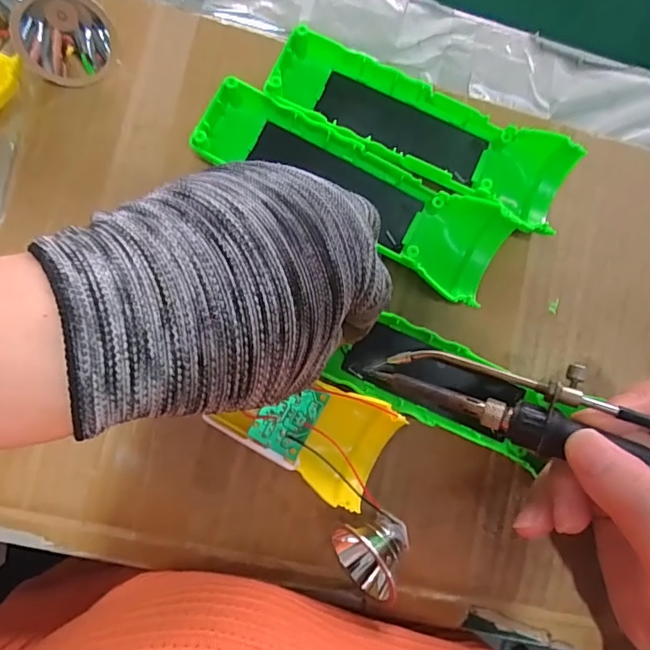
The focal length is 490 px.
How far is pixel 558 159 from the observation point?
10.16 inches

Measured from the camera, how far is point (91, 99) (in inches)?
9.85

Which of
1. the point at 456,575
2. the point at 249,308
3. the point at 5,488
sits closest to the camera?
the point at 249,308

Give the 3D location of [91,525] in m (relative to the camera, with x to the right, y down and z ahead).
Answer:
(-0.115, 0.099, 0.241)

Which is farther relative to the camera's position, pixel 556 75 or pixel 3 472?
pixel 556 75

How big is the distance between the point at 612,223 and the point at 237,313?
244 mm

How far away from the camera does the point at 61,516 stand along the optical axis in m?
0.239

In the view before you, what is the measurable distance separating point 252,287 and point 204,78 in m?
0.172

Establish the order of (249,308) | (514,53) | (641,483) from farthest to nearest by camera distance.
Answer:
(514,53) → (641,483) → (249,308)

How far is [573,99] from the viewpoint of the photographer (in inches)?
11.42

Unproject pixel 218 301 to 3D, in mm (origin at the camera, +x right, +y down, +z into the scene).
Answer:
(-30, -7, 139)

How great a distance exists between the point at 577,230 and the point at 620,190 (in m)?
0.036

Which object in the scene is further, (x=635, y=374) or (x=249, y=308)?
(x=635, y=374)

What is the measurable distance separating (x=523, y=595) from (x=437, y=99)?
0.268 meters

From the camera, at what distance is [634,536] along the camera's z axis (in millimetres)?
182

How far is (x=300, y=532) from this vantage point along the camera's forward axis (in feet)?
0.826

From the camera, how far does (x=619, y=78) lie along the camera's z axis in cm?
29.7

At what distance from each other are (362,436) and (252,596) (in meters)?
0.088

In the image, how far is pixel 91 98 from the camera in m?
0.250

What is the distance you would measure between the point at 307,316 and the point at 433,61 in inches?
8.26

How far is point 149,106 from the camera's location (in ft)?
0.829

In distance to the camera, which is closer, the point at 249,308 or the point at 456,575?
the point at 249,308

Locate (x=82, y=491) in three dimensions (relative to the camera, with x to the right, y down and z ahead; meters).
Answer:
(-0.120, 0.082, 0.240)
